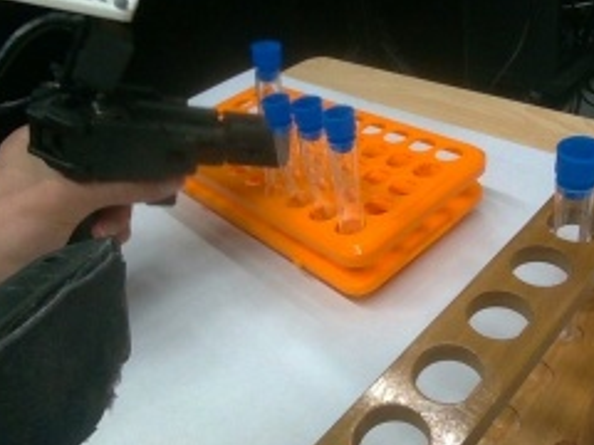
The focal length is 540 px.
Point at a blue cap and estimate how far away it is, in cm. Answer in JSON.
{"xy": [580, 149], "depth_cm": 18.9}
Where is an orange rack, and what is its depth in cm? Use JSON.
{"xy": [419, 166], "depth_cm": 34.0}
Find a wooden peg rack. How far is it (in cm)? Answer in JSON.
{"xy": [563, 394], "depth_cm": 23.6}
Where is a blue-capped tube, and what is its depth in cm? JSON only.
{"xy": [340, 114], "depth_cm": 25.8}
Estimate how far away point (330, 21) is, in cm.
164.9
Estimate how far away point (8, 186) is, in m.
0.278
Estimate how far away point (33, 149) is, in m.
0.263
